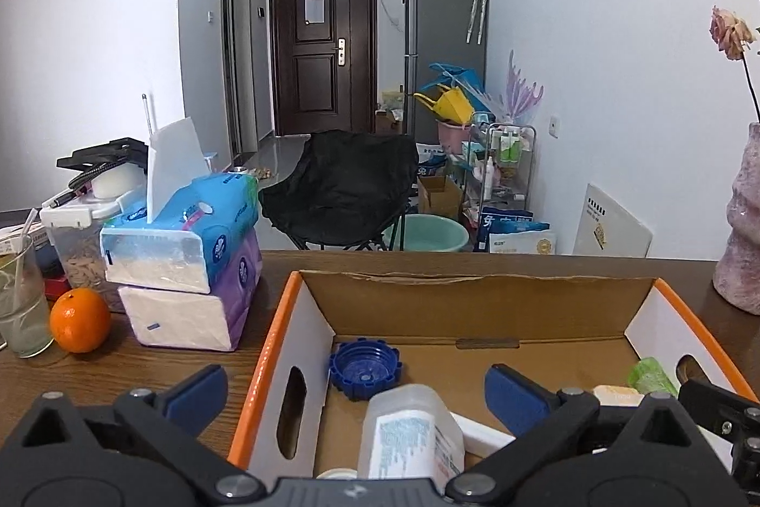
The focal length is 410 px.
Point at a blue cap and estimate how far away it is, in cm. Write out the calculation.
Pixel: (364, 362)
Edges: (329, 369), (401, 369)
Apparent size = 401 - 329 = 72 px
Actual size ~ 5.3 cm
Distance from the camera = focal length * actual size / apparent size = 410 * 5.3 / 72 = 30.2 cm
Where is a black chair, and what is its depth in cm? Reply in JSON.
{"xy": [344, 189], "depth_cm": 159.3}
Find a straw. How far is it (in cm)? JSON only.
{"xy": [19, 266], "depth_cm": 29.5}
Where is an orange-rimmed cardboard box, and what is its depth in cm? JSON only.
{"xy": [473, 308], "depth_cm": 32.4}
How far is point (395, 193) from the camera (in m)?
1.47
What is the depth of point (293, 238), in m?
1.42
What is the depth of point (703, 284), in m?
0.41
